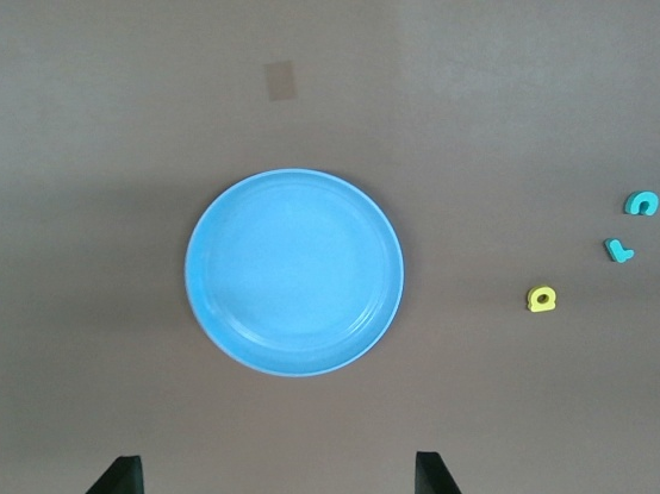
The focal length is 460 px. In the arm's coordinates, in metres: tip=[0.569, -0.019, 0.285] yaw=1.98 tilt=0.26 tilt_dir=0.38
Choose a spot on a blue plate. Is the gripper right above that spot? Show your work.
Blue plate: at (297, 271)
Where the gripper would land: (301, 254)
Offset right in the picture ≈ -0.004 m
Offset up in the picture ≈ -0.017 m
Picture right, in the arm's axes = (cos(yaw), sin(yaw)) = (cos(1.98), sin(1.98)) = (-0.398, 0.917)
Picture up, in the arm's axes = (-sin(yaw), cos(yaw)) = (-0.917, -0.398)
Move = offset right × picture right + offset up × picture up = -0.004 × (-0.398, 0.917) + (-0.017) × (-0.917, -0.398) = (0.017, 0.003) m
New position = tip + move = (0.569, -0.019) + (0.017, 0.003) = (0.586, -0.016) m
Distance to move = √(0.017² + 0.003²) = 0.017 m
Lined up (within 0.02 m)? 0.017 < 0.02, so yes
